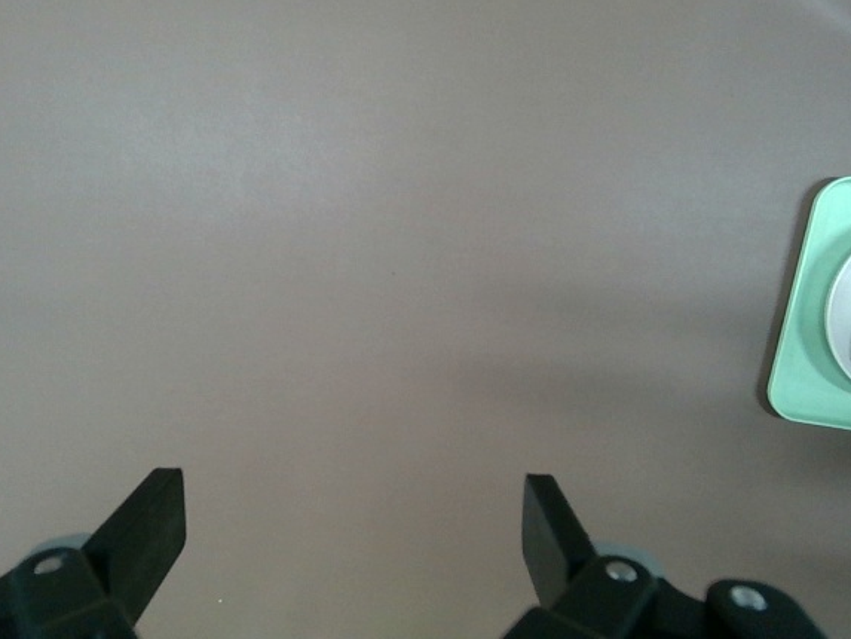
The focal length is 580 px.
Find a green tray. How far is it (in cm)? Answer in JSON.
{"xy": [810, 393], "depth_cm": 62.5}
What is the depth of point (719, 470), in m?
0.645
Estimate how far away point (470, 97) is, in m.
0.604
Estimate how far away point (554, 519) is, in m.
0.126
